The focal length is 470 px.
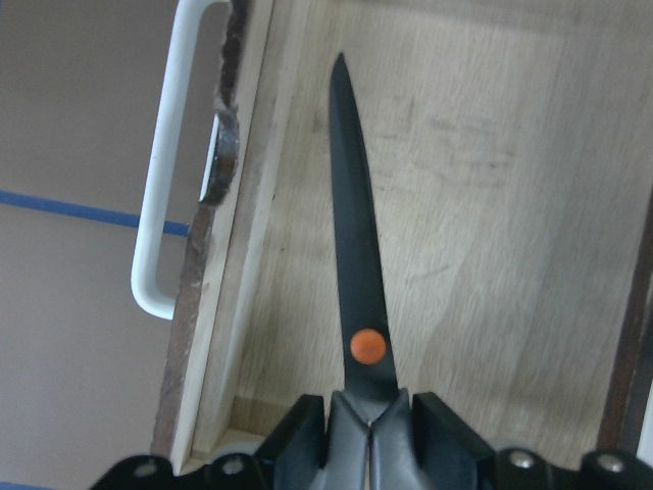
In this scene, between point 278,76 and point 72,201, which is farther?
point 72,201

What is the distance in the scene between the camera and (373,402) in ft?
0.469

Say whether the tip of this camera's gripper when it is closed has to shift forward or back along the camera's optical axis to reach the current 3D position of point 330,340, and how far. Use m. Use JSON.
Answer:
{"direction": "forward", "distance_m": 0.110}

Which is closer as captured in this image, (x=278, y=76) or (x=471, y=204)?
(x=278, y=76)

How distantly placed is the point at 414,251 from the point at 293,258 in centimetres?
6.8

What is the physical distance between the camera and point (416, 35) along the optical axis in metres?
0.252

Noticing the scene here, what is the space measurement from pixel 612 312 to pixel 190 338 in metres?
0.223

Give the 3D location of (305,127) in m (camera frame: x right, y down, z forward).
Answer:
(-0.014, -0.065, 0.261)

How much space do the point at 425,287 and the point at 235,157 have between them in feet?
0.410

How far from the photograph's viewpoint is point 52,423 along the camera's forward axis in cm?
39.1

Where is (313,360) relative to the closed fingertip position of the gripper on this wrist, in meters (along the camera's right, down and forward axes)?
(-0.022, 0.009, 0.112)

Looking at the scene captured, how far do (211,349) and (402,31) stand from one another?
194 millimetres

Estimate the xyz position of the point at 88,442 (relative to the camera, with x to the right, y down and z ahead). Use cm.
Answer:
(-20.3, 16.6, 39.4)

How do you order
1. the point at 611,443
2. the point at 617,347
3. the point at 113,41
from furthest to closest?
the point at 113,41
the point at 617,347
the point at 611,443

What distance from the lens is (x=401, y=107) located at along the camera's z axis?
0.838 ft

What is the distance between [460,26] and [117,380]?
14.25 inches

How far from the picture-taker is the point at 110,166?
368 mm

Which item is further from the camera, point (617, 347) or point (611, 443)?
point (617, 347)

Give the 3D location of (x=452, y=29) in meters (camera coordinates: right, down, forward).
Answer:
(0.064, -0.114, 0.250)

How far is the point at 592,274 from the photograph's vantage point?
25.7 centimetres

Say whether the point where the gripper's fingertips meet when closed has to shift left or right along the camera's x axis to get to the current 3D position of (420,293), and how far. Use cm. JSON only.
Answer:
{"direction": "right", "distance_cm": 3.8}

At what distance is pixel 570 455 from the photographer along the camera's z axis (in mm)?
270

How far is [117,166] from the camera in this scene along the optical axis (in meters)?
0.369

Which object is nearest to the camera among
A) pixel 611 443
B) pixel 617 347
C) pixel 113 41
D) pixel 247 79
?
pixel 247 79

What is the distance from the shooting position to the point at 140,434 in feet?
1.295

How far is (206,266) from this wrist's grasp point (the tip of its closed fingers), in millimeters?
94
